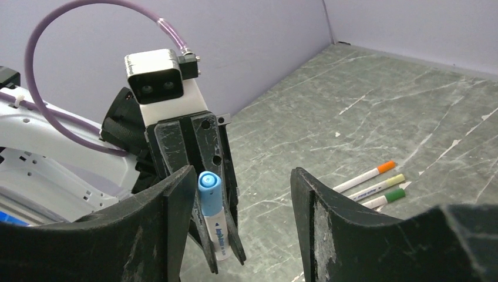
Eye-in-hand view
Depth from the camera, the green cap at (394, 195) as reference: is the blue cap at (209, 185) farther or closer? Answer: closer
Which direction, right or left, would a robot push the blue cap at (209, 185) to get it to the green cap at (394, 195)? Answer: right
